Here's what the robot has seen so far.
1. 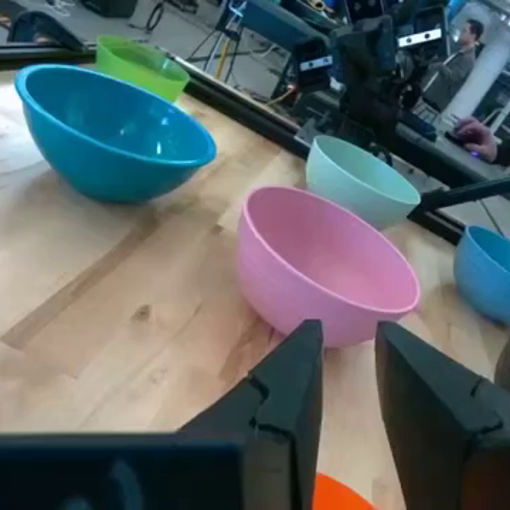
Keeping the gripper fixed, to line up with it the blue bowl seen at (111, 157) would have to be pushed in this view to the right.
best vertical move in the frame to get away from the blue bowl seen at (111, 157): down
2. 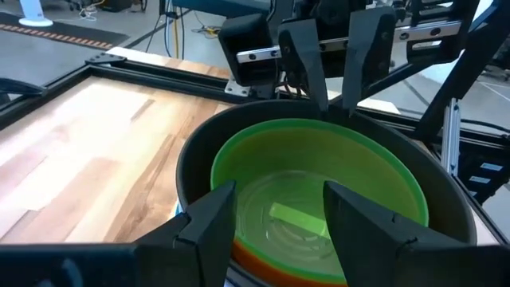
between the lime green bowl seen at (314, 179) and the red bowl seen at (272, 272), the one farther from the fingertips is the lime green bowl.
